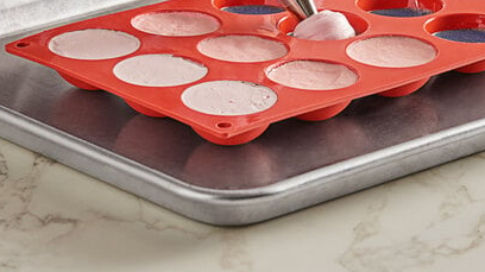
The red silicone baking mold — depth? Use a full sentence. Answer: The red silicone baking mold is at a depth of 44.7 inches.
does the pink mousse in mold cavity near x=158, y=70 sit further than 100 inches away from the lens
Yes or no? Answer: No.
Estimate the camera's range to the point at x=344, y=198. Use a full sentence. Answer: The camera depth at the point at x=344, y=198 is 38.2 inches.
Camera distance of the point at x=421, y=239? Use a full sentence. Answer: Seen from the camera, the point at x=421, y=239 lies at a depth of 37.0 inches.
Camera-to-point at x=0, y=175 range? Use a full sentence. Answer: The point at x=0, y=175 appears at a camera distance of 39.1 inches.
